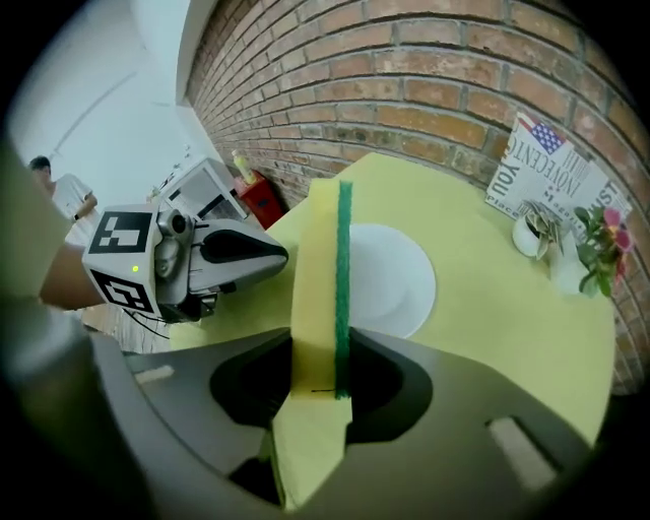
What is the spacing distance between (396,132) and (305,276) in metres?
0.383

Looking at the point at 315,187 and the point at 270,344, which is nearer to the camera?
the point at 270,344

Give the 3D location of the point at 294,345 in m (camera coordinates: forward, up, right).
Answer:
(0.081, -0.053, -0.019)

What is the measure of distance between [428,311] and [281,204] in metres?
1.218

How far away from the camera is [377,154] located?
13.45 inches

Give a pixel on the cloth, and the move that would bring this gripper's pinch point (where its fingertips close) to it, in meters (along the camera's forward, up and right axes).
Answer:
(317,284), offset (-0.011, 0.034, 0.002)

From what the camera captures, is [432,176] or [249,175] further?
[249,175]

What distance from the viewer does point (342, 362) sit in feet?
0.257

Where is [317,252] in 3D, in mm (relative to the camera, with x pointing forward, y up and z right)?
(101, 2, -6)

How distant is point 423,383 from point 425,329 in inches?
4.91

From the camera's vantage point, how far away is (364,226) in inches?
8.30

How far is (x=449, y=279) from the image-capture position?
155 millimetres

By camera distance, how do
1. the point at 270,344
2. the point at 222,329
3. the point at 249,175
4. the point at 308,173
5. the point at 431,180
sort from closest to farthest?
the point at 270,344 → the point at 222,329 → the point at 431,180 → the point at 308,173 → the point at 249,175

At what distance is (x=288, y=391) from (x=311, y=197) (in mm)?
136

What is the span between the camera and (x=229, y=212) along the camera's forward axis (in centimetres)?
177.3

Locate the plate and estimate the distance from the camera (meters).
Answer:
(391, 280), 0.169 meters

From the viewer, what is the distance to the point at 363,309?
0.159m

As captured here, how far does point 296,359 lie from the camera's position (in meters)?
0.079

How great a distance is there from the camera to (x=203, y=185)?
1669mm
